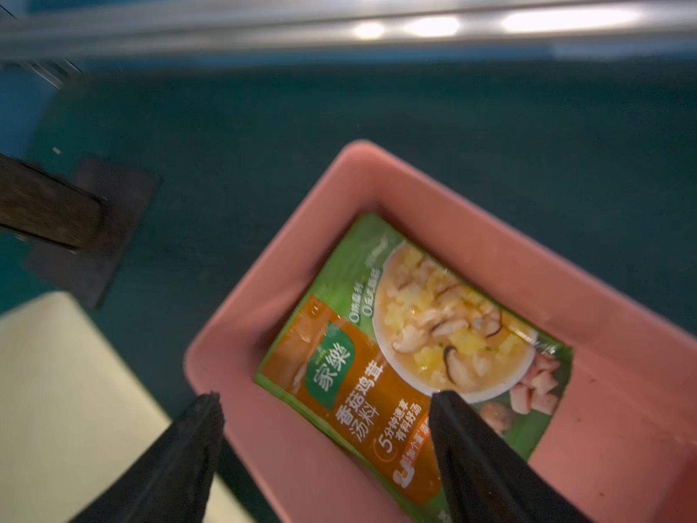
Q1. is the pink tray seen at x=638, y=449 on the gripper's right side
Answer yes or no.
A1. yes

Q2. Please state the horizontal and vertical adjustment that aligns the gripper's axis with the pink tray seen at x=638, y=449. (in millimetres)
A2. 170 mm right, then 74 mm down

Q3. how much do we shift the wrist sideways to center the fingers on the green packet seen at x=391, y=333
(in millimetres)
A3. 40 mm right

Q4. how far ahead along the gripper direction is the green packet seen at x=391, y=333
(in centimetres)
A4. approx. 8.5 cm

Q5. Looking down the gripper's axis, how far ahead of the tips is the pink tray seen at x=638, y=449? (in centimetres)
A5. approx. 3.9 cm

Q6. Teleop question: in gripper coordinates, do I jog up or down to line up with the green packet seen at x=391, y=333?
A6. down

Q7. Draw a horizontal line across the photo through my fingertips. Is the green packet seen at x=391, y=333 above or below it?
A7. above

